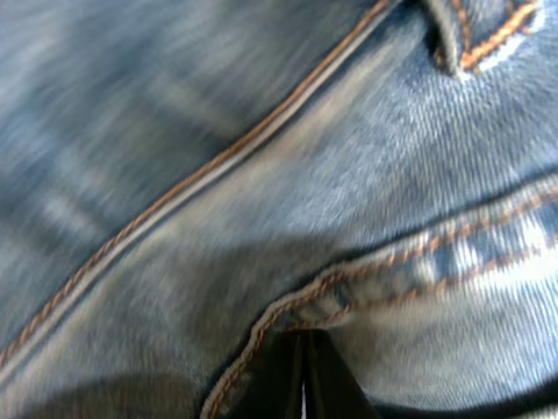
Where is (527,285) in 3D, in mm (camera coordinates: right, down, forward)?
(64, 20, 93)

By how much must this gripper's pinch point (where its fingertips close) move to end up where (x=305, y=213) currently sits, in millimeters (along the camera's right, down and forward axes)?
(1, -33, 9)

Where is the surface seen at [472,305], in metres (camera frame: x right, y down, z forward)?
(0.050, 0.025, 0.094)

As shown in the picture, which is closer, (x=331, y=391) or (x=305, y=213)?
(x=331, y=391)

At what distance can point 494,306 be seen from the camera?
9.4 cm

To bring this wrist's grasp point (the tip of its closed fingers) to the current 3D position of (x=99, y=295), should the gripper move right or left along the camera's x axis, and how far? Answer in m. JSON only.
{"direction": "left", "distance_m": 0.060}

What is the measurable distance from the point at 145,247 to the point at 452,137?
0.092 meters

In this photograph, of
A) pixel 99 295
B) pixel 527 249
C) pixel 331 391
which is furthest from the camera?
pixel 99 295

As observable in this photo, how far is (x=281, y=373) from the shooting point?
0.224 ft

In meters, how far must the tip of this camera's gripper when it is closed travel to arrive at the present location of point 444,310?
0.038

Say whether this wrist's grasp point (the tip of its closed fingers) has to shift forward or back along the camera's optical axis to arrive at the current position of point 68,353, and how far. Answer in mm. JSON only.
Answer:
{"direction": "forward", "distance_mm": 24}

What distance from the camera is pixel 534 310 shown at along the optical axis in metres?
0.093

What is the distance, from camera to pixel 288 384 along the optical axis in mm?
65

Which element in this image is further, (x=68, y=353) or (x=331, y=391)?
(x=68, y=353)

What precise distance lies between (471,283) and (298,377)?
5.4 centimetres

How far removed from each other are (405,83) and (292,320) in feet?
0.233

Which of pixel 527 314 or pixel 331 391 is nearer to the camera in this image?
pixel 331 391

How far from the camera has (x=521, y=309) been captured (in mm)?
93

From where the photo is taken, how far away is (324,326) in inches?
4.01

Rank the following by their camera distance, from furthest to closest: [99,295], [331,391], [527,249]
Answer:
[99,295] > [527,249] > [331,391]

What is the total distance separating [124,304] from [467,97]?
0.374 ft

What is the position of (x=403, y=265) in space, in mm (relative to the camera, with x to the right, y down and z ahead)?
(33, 15, 97)

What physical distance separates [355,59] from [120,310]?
0.323 ft

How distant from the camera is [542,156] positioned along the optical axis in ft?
0.305

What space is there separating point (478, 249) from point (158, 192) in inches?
3.55

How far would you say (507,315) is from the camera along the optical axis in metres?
0.094

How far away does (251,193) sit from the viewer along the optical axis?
10.6cm
